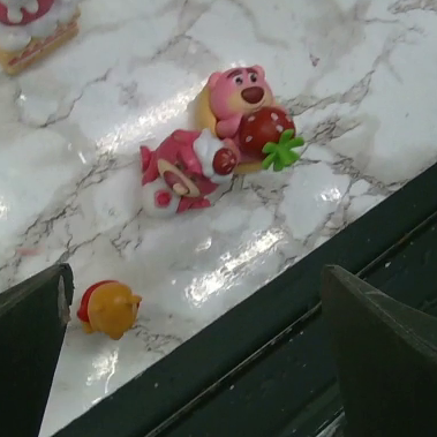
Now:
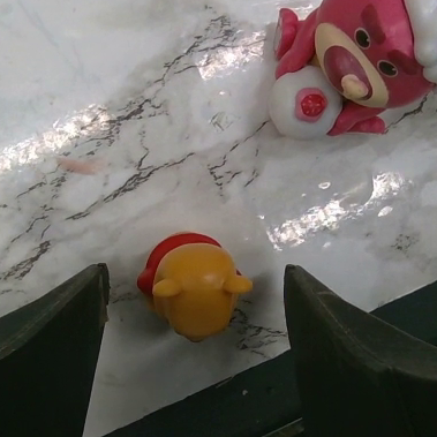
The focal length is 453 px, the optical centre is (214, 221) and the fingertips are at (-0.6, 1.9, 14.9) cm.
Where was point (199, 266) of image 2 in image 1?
[111, 293]
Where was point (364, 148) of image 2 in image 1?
[203, 216]
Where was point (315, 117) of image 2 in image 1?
[166, 204]
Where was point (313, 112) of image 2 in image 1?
[164, 202]
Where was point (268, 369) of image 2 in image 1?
[168, 362]
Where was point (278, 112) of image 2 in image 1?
[145, 204]
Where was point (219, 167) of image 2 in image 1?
[117, 240]
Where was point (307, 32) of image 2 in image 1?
[154, 161]
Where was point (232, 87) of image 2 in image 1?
[118, 192]
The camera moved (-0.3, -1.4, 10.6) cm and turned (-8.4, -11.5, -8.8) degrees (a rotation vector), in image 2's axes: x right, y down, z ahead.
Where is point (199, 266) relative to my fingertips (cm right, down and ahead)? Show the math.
In image 1: (111, 293)
Lens distortion: small
Corrected for the turn = (111, 293) rotated by (8.4, 11.5, 8.8) degrees = (200, 216)
Disparity in y = 216 - 266 = -50 px
Pixels from centre = 216 - 221 = -5 px
Depth = (focal length · move down - pixels from centre · move ahead) / disparity = (453 · (-1.4) - (-5) · 10.6) / (-50) = (-634.2 - (-53)) / (-50) = -581.2 / (-50) = 11.6 cm
Right of the camera = (x - centre x) · depth / focal length = (199 - 214) · 11.6 / 453 = -0.4 cm
Down from the camera = (y - centre y) · depth / focal length = (266 - 221) · 11.6 / 453 = 1.2 cm
Offset = (right, down, depth) - fingertips = (-0.4, 1.2, 11.6) - (-0.6, 1.9, 14.9) = (0.2, -0.7, -3.3) cm
Between the fingers? no
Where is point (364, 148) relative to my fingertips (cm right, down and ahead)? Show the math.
In image 1: (203, 216)
Lens distortion: small
Corrected for the turn = (203, 216) rotated by (8.4, 11.5, 8.8) degrees = (301, 154)
Disparity in x = 301 - 364 = -63 px
Pixels from centre = 301 - 214 = 87 px
Depth = (focal length · move right - pixels from centre · move ahead) / disparity = (453 · (-0.3) - 87 · 10.6) / (-63) = (-135.9 - 922.2) / (-63) = -1058.1 / (-63) = 16.8 cm
Right of the camera = (x - centre x) · depth / focal length = (364 - 214) · 16.8 / 453 = 5.6 cm
Down from the camera = (y - centre y) · depth / focal length = (148 - 221) · 16.8 / 453 = -2.7 cm
Offset = (right, down, depth) - fingertips = (5.6, -2.7, 16.8) - (-0.6, 1.9, 14.9) = (6.2, -4.6, 1.9) cm
Between the fingers? no
